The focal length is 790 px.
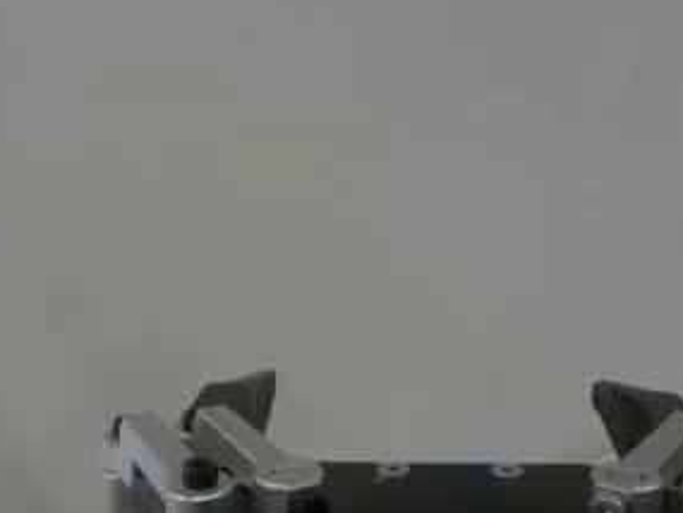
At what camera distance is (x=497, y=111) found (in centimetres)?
63.0

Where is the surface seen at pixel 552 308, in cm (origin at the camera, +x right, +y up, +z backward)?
(18.1, -4.4, -67.0)

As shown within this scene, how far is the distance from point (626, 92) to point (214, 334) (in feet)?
1.31

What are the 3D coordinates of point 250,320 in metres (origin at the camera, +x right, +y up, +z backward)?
(-0.077, -0.053, -0.688)

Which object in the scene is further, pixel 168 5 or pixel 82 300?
pixel 82 300

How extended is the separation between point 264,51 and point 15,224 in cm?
25.5

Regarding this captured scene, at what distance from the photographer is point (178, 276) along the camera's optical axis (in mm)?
681

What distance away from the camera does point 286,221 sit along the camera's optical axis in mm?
664

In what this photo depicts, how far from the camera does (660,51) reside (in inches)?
23.93

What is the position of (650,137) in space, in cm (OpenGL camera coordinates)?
(25.4, 9.7, -62.6)

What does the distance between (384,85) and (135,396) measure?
34.6 cm

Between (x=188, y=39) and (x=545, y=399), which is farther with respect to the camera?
(x=545, y=399)

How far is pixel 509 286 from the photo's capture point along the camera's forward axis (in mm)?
668

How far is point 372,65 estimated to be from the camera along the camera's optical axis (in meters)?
0.63

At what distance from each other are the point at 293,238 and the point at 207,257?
75 mm

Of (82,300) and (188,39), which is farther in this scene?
(82,300)

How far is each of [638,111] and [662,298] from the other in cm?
16.2

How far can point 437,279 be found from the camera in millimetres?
670

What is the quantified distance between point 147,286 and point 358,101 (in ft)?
0.78

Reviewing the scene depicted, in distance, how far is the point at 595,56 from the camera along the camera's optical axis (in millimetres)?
613

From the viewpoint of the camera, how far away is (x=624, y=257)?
65.4 centimetres
